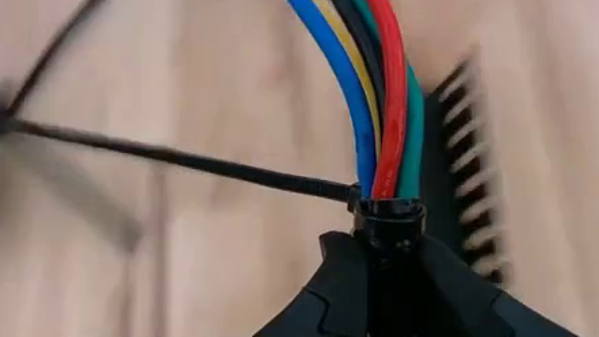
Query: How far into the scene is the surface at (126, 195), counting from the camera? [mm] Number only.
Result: 228
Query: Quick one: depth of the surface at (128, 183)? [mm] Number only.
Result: 230
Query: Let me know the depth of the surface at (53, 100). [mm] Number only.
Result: 240
